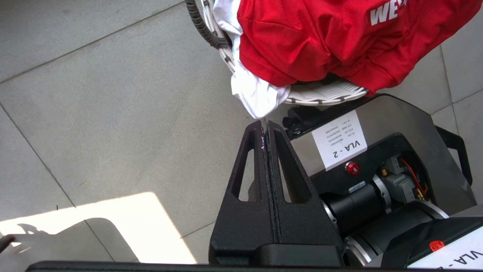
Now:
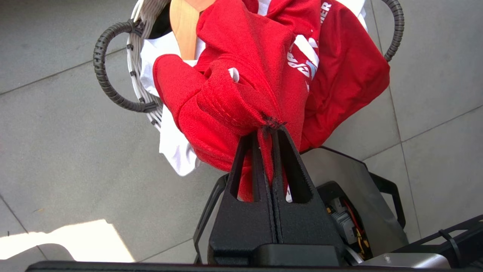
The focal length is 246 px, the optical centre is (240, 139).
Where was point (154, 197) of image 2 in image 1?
[198, 168]
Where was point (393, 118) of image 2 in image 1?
[443, 76]
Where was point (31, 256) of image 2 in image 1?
[79, 230]
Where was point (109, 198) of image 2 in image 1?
[154, 170]
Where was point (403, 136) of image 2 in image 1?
[455, 97]
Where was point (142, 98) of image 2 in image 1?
[215, 32]
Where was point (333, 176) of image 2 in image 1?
[399, 127]
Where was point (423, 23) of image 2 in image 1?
out of view
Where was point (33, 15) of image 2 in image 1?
out of view
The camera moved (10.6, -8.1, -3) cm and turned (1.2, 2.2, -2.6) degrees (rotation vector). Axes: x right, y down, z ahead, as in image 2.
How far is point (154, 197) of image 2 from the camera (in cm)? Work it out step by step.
In image 1: (198, 168)
Lens distortion: small
Corrected for the turn = (198, 168) rotated by (-1.2, -2.2, 2.6) degrees = (187, 171)
Disparity in x = 187 - 154 = 33 px
Pixels from centre = 187 - 240 = -53 px
Depth = (focal length * move right - pixels from centre * move ahead) / disparity = (246 * 10.6 - (-53) * (-3)) / 33 = (2607.6 - 159) / 33 = 2448.6 / 33 = 74.2 cm
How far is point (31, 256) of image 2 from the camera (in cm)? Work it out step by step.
In image 1: (79, 230)
Lens distortion: small
Corrected for the turn = (79, 230) rotated by (-1.2, -2.2, 2.6) degrees = (60, 231)
Disparity in x = 60 - 31 = 29 px
Pixels from centre = 60 - 240 = -180 px
Depth = (focal length * move right - pixels from centre * move ahead) / disparity = (246 * 10.6 - (-180) * (-3)) / 29 = (2607.6 - 540) / 29 = 2067.6 / 29 = 71.3 cm
